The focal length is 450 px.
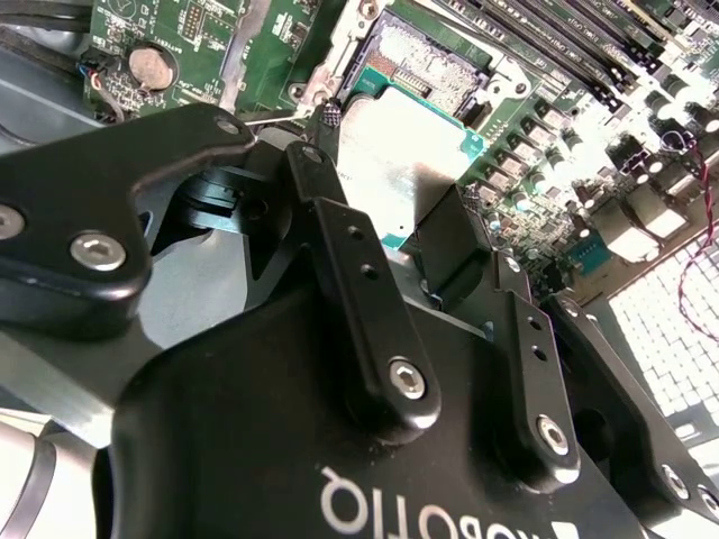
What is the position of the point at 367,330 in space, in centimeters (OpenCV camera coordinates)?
(0.2, 1.0, 7.5)

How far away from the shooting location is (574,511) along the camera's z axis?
3.06 inches

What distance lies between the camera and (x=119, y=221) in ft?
0.23

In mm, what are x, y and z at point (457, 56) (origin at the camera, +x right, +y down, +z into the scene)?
(46, -97, 204)

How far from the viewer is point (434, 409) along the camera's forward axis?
70 millimetres

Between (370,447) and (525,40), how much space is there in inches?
7.78

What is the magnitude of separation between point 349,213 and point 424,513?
0.202 feet

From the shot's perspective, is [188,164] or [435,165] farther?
[435,165]

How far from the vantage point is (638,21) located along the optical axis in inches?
7.34

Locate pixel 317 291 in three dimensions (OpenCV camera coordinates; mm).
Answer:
(-8, 5, 88)

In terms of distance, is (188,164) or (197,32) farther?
(197,32)

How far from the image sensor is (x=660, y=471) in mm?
91

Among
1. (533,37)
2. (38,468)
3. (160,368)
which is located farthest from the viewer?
(38,468)

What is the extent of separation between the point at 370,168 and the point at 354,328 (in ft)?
0.28

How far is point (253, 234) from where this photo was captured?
4.81 inches

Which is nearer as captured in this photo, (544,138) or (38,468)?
(544,138)

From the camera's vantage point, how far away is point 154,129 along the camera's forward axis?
9.3 cm

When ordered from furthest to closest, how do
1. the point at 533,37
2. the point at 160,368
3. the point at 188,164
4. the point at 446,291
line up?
the point at 533,37 → the point at 446,291 → the point at 188,164 → the point at 160,368

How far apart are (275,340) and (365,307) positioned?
0.02 metres

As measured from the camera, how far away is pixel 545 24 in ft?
0.63

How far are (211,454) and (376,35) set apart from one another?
192mm

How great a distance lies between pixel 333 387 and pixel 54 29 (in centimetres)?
24.1

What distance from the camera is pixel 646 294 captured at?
24.3cm
